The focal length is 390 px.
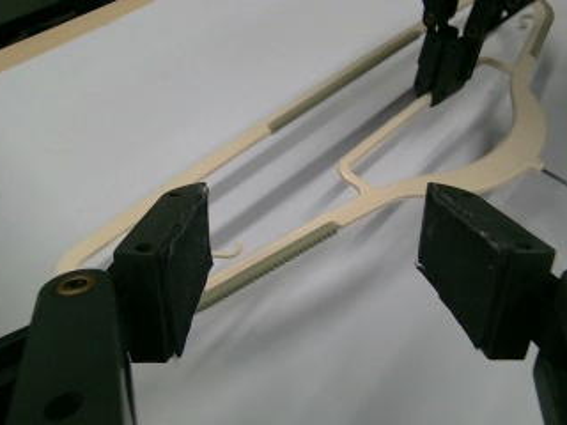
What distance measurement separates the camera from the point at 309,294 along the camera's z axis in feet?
0.66

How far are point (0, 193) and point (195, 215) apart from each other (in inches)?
9.69

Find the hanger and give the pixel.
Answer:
(520, 133)

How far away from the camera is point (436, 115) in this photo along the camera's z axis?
28.3cm

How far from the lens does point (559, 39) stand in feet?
1.11

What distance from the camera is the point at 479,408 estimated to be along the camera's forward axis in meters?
0.16

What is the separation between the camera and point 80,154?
288mm

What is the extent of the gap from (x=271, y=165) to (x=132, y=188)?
9.5cm

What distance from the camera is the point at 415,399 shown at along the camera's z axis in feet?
0.55

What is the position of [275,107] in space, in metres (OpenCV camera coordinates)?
(-0.006, -0.083, 0.304)

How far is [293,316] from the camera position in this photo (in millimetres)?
194

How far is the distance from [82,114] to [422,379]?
12.38 inches

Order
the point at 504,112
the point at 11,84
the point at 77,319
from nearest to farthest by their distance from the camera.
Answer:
the point at 77,319, the point at 504,112, the point at 11,84

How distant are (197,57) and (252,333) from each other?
0.28 meters

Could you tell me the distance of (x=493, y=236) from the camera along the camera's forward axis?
7.6 cm

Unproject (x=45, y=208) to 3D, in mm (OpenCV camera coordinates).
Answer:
(-157, -3, 256)

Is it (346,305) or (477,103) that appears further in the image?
(477,103)

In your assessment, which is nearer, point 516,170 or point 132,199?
point 516,170
